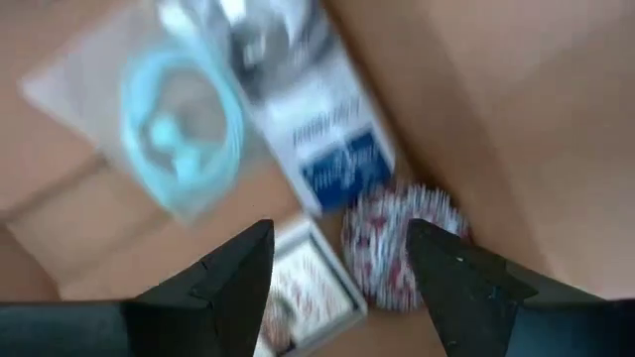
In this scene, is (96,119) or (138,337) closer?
(138,337)

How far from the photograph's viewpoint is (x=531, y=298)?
58 millimetres

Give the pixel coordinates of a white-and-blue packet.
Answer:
(327, 149)

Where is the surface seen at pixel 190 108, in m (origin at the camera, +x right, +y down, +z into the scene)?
(-0.067, -0.038, 0.171)

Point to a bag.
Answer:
(183, 120)

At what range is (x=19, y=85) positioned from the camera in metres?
0.17

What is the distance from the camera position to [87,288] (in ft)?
0.62

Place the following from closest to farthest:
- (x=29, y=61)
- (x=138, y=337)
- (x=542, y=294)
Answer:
(x=138, y=337), (x=542, y=294), (x=29, y=61)

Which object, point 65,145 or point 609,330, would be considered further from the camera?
point 65,145

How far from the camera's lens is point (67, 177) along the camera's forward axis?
0.604 feet

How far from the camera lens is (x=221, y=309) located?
0.199ft

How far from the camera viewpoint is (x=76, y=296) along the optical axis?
18.9cm

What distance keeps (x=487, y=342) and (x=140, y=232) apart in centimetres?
18.9

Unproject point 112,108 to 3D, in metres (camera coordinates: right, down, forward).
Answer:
(-0.115, -0.040, 0.180)

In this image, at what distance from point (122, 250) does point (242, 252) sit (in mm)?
153

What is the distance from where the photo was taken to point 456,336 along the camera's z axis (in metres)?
0.08

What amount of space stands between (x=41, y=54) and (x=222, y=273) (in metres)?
0.19

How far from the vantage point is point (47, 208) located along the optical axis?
18.6 cm

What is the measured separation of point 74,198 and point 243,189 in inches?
3.95
